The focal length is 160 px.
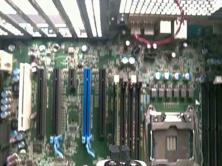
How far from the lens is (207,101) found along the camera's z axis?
0.748 ft

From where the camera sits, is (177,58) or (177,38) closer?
(177,38)

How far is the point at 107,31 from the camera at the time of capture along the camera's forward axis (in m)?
0.205

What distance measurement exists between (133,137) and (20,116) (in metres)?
0.152

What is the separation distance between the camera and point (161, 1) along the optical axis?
0.174 metres

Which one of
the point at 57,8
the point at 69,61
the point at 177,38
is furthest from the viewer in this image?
the point at 69,61

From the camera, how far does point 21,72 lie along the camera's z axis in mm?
211

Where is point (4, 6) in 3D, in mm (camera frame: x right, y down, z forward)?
(-98, -70, 151)

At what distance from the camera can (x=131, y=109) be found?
224 millimetres

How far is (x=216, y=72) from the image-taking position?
23.4 centimetres

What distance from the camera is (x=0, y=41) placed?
0.739ft

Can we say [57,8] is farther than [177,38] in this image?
No

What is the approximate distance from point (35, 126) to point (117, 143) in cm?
11.5

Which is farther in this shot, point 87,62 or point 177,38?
point 87,62

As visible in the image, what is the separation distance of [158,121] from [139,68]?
3.07 inches

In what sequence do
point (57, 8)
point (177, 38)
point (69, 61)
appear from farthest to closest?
point (69, 61) > point (177, 38) > point (57, 8)

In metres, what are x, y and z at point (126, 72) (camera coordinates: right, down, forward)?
(0.021, -0.015, 0.230)

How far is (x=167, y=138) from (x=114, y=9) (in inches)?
7.15

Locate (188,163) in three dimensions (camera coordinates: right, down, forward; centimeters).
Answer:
(10.7, 11.1, 21.8)

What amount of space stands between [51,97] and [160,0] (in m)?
0.179

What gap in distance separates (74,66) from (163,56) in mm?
127

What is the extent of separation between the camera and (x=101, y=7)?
146 mm

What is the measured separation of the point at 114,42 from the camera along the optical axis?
23.3 cm
